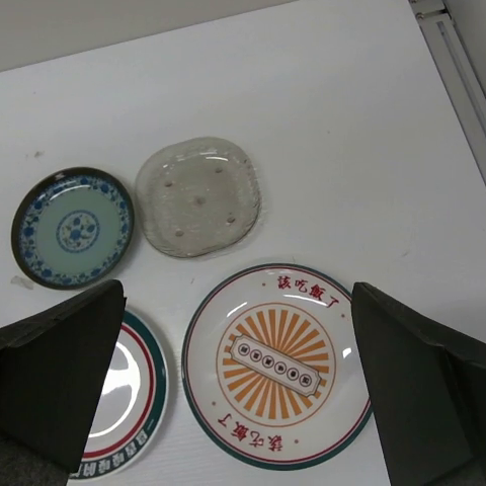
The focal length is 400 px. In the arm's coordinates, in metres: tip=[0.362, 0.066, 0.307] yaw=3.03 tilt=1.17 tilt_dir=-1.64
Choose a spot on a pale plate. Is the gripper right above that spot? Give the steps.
Pale plate: at (276, 392)
Spot straight below the gripper: (277, 338)
Gap right in the image ≈ -0.002 m
Gap up in the image ≈ -0.055 m
Image right, in the arm's axes = (cos(yaw), sin(yaw)) = (cos(3.03), sin(3.03)) = (-0.994, 0.111)
Image up, in the arm's axes = (-sin(yaw), cos(yaw)) = (-0.111, -0.994)
Move = gap right × image right + gap up × image up = -0.002 × (-0.994, 0.111) + (-0.055) × (-0.111, -0.994) = (0.008, 0.054) m
Target = tip + move = (0.362, 0.066) + (0.008, 0.054) = (0.370, 0.120) m
Distance to move = √(0.008² + 0.054²) = 0.055 m
Lined up (within 0.02 m)? 0.055 ≥ 0.02, so no
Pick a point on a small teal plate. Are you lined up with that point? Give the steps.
Small teal plate: at (74, 220)
Spot straight below the gripper: (277, 338)
Gap right in the image ≈ -0.243 m
Gap up in the image ≈ 0.139 m
Image right, in the arm's axes = (cos(yaw), sin(yaw)) = (cos(3.03), sin(3.03)) = (-0.994, 0.111)
Image up, in the arm's axes = (-sin(yaw), cos(yaw)) = (-0.111, -0.994)
Move = gap right × image right + gap up × image up = -0.243 × (-0.994, 0.111) + 0.139 × (-0.111, -0.994) = (0.226, -0.165) m
Target = tip + move = (0.362, 0.066) + (0.226, -0.165) = (0.588, -0.099) m
Distance to move = √(0.226² + (-0.165)²) = 0.280 m
Lined up (within 0.02 m)? 0.280 ≥ 0.02, so no
